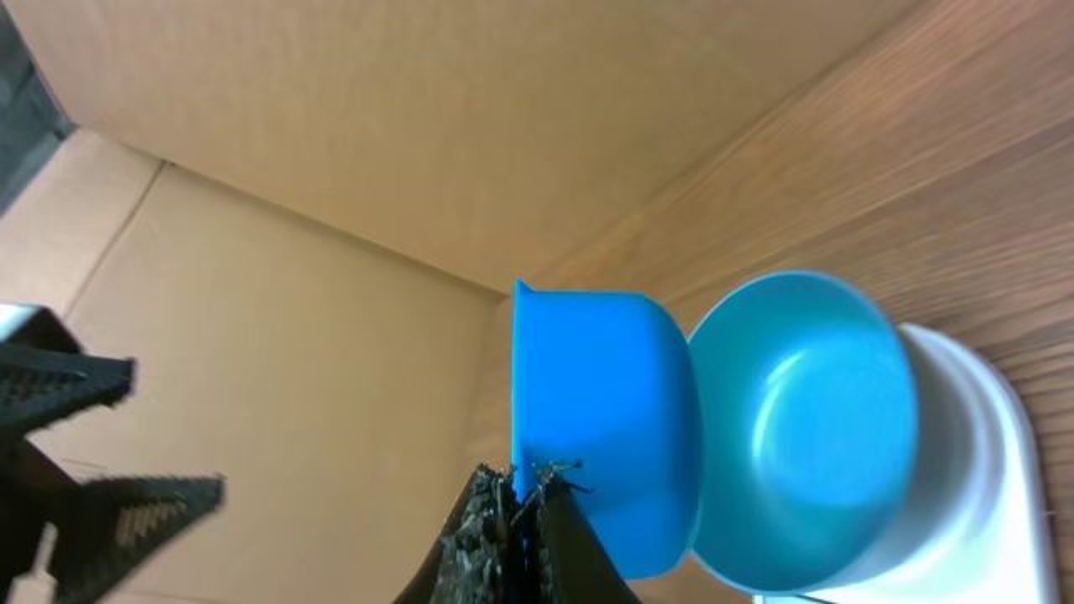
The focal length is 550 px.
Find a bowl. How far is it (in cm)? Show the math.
Position in the image: (606, 413)
Endpoints: (512, 430), (700, 430)
Apparent span = 700 − 512 = 188 px
True span ≈ 3.7 cm
Depth = focal length × true span ÷ apparent span = 550 × 3.7 ÷ 188 = 10.8 cm
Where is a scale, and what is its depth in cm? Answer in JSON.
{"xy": [970, 534], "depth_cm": 24.9}
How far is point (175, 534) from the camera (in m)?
0.270
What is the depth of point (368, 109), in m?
0.620
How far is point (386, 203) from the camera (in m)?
0.796
